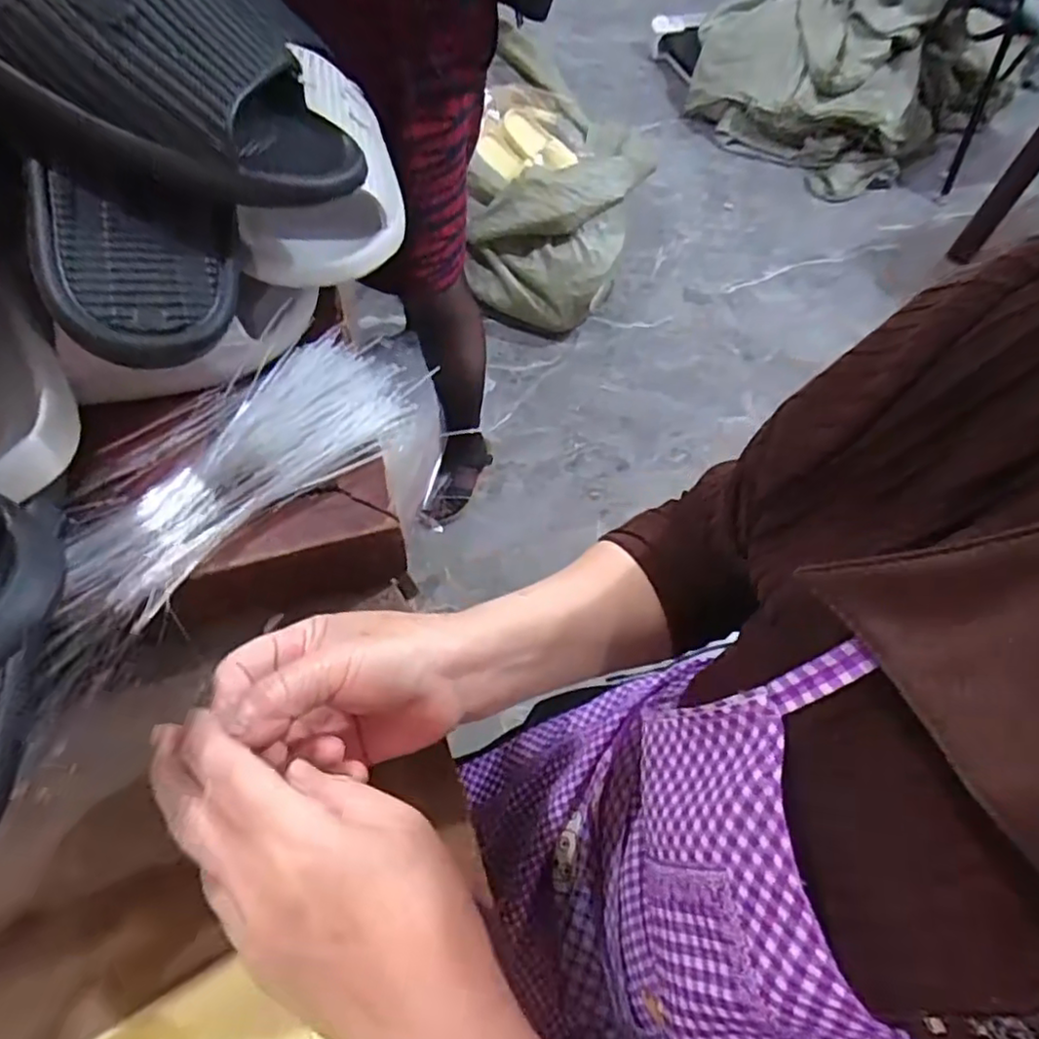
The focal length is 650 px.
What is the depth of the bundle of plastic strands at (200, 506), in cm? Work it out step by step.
Edges: (47, 669), (401, 370)
Physical size: about 26.1 cm
Apparent size = sqrt((401 - 47)^2 + (669 - 370)^2) = 463 px
Depth = focal length * physical size / apparent size = 650 * 26.1 / 463 = 36.6 cm
